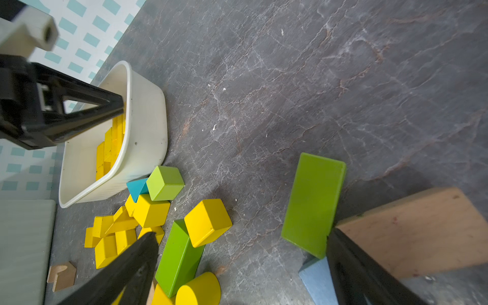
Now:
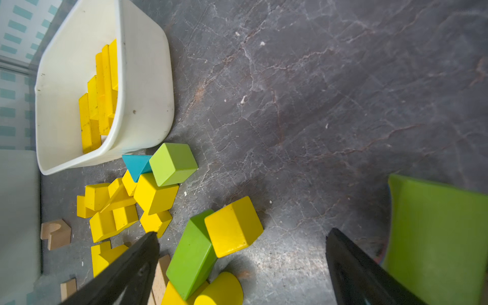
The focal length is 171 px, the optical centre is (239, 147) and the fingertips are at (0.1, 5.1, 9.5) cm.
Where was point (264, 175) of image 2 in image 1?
[230, 180]
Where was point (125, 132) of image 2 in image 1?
[128, 158]
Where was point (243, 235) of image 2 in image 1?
[210, 221]
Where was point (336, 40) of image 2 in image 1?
[266, 81]
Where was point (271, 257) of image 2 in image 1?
[239, 247]
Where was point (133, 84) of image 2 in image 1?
[136, 124]
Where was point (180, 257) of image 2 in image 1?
[166, 256]
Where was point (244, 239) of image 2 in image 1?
[211, 225]
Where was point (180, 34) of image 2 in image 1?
[173, 90]
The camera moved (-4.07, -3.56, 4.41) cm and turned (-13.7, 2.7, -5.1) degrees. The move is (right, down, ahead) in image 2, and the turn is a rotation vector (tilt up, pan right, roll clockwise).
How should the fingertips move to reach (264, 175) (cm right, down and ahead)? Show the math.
In image 1: (230, 180)
Lens distortion: small
With the camera's turn undone = (230, 180) rotated by (13.7, -2.7, 5.1) degrees = (221, 138)
Shift in x = 221 - 264 = -43 px
Pixels from centre = 221 - 239 = -18 px
Depth = (focal length * move right - pixels from centre * move ahead) / shift = (171 * (-4.07) - (-18) * 4.41) / (-43) = (-695.97 - (-79.38)) / (-43) = -616.59 / (-43) = 14.3 cm
Right of the camera = (x - centre x) * depth / focal length = (264 - 239) * 14.3 / 171 = 2.1 cm
Down from the camera = (y - centre y) * depth / focal length = (175 - 147) * 14.3 / 171 = 2.3 cm
From the fingertips = (right, down, depth) - fingertips = (2.1, 2.3, 14.3) - (0.1, 5.1, 9.5) = (2.0, -2.8, 4.8) cm
If I closed now, would that point be between the fingertips? no
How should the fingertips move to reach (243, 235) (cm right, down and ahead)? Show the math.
In image 1: (210, 221)
Lens distortion: small
With the camera's turn undone = (210, 221) rotated by (13.7, -2.7, 5.1) degrees = (200, 174)
Shift in y = 174 - 235 = -61 px
Pixels from centre = 174 - 147 = 27 px
Depth = (focal length * move down - pixels from centre * move ahead) / shift = (171 * (-3.56) - 27 * 4.41) / (-61) = (-608.76 - 119.07) / (-61) = -727.83 / (-61) = 11.9 cm
Right of the camera ~ 0.3 cm
Down from the camera ~ 5.7 cm
From the fingertips = (right, down, depth) - fingertips = (0.3, 5.7, 11.9) - (0.1, 5.1, 9.5) = (0.2, 0.6, 2.4) cm
If I closed now, would that point be between the fingertips? no
